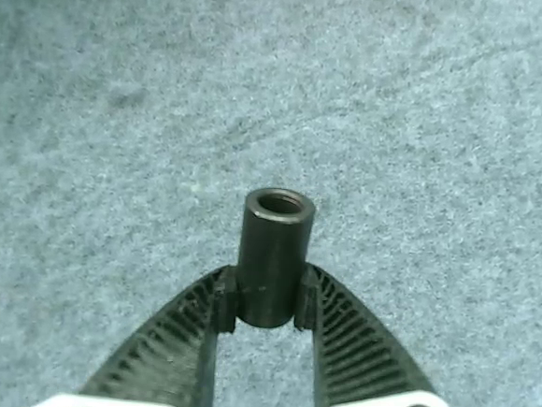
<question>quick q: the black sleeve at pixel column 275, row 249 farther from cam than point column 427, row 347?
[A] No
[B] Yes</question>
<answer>A</answer>
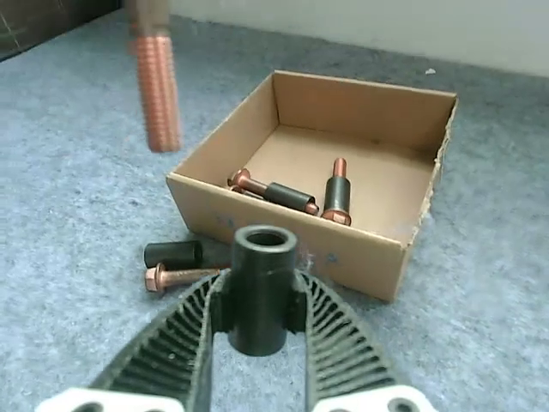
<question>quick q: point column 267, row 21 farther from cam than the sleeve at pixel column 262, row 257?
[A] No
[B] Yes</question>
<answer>B</answer>
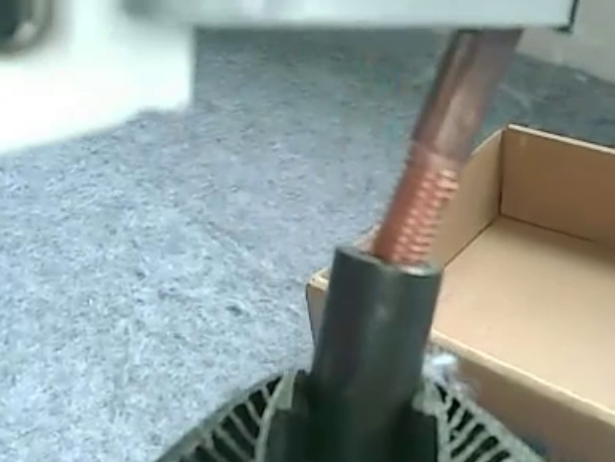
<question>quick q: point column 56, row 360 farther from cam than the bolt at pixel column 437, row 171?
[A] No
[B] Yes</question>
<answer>B</answer>
